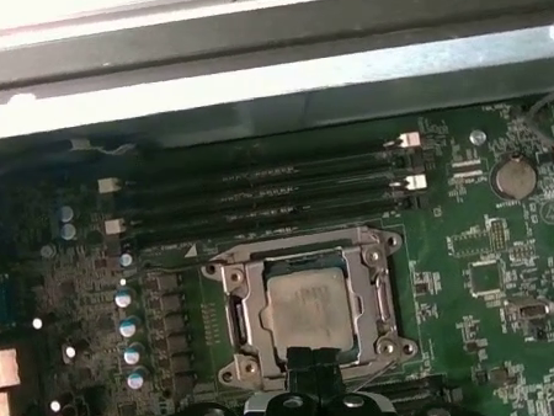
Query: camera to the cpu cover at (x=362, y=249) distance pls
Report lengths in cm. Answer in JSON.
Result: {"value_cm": 24.7}
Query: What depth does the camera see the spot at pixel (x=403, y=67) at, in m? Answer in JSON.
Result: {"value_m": 0.101}
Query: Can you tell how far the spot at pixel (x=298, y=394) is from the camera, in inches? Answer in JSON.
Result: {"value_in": 4.7}
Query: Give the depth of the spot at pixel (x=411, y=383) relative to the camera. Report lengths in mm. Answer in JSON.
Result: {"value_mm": 253}
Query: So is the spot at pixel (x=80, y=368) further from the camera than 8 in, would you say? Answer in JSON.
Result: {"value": true}
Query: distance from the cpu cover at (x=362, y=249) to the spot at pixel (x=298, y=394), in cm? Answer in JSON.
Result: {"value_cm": 13.5}
